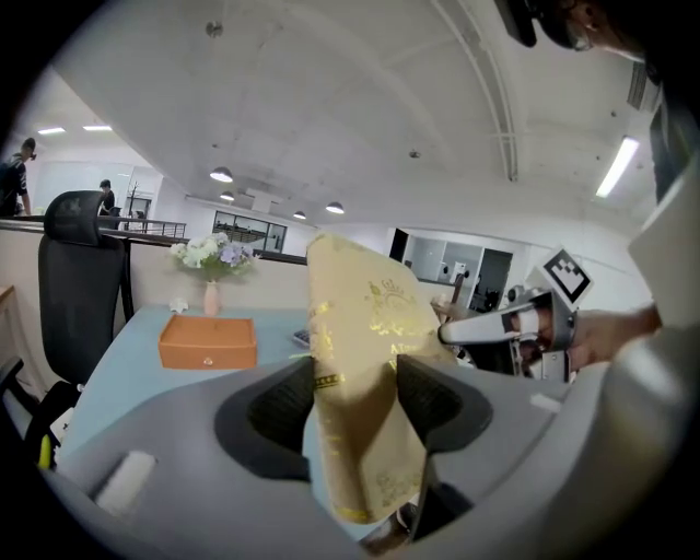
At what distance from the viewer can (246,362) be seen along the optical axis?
34.6 centimetres

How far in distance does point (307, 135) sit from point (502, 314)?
4168 mm

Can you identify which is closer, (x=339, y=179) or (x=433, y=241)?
(x=339, y=179)

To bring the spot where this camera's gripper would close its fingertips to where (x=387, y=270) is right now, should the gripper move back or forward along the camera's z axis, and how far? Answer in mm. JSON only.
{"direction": "forward", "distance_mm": 35}

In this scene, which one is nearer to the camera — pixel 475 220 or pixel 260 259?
pixel 260 259

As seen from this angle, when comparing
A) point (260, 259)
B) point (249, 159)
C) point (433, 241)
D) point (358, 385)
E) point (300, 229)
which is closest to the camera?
point (358, 385)

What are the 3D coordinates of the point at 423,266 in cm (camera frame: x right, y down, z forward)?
(240.4, -37.3, 539.6)

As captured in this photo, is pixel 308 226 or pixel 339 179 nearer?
pixel 339 179

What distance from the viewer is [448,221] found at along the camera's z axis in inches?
127.58

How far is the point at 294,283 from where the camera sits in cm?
79.8

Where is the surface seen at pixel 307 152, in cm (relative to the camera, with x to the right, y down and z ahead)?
(-111.6, -303.4, 336.3)

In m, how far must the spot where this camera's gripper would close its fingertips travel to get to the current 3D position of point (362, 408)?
0.038

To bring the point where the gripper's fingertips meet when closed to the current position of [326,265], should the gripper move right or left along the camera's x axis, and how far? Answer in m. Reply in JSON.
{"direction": "left", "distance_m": 0.028}

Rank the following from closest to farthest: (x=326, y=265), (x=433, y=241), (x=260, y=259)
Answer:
1. (x=326, y=265)
2. (x=260, y=259)
3. (x=433, y=241)

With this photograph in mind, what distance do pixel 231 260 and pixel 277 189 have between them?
20.059 feet

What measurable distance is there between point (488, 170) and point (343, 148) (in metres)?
3.176

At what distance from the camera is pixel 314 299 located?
10.6cm

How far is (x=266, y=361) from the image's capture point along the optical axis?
0.402 meters

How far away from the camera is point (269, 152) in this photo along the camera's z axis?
10.795 ft

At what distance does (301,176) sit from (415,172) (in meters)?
3.295

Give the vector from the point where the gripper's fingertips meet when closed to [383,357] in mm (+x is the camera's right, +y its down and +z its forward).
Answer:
(12, 0, -8)

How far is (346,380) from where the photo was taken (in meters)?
0.083

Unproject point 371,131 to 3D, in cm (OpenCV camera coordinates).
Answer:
(33.3, -277.7, 252.4)

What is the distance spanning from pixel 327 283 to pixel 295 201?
7.033 meters

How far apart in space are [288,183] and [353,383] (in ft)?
20.338

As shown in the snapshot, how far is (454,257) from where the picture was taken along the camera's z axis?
478.1 cm

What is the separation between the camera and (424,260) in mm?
5392
